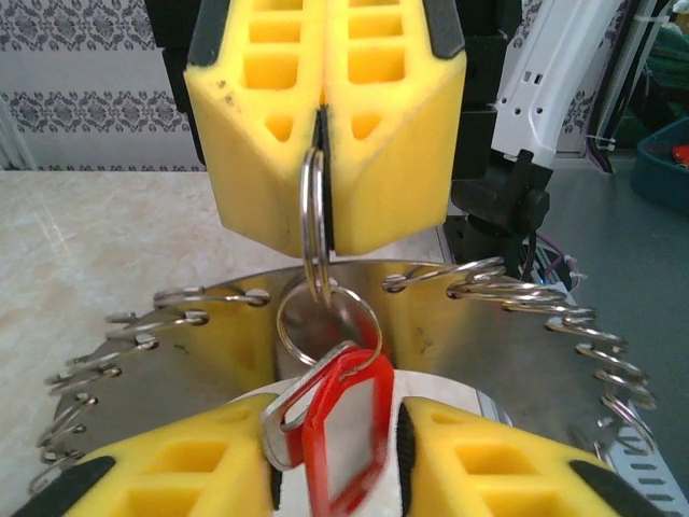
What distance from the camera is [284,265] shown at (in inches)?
20.16

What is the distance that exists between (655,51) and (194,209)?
73.0 centimetres

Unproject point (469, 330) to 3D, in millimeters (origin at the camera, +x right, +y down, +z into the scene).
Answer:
(30, 15, 96)

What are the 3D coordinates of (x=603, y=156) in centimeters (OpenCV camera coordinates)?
(42.9, -17.0, 67.6)

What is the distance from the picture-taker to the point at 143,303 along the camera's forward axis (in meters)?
0.461

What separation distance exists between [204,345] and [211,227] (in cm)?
49.9

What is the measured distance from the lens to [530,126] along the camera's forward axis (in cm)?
36.8

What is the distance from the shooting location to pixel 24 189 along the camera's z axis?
2.174 feet

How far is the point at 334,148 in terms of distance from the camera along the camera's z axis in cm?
6.4

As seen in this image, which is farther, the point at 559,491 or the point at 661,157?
the point at 661,157

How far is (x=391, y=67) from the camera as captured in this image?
7.7 cm

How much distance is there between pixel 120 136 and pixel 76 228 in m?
0.250

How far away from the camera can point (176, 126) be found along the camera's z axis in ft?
2.396

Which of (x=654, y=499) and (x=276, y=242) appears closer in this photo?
(x=276, y=242)

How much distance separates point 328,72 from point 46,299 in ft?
1.684

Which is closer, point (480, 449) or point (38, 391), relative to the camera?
point (480, 449)

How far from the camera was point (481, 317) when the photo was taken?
94 mm

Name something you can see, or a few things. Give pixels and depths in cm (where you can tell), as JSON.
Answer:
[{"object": "grey metal plate", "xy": [484, 355]}, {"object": "red plastic tag", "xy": [348, 372]}, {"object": "keyring", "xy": [312, 205]}, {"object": "smaller ring", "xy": [374, 322]}, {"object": "silver key", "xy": [275, 415], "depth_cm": 7.0}]
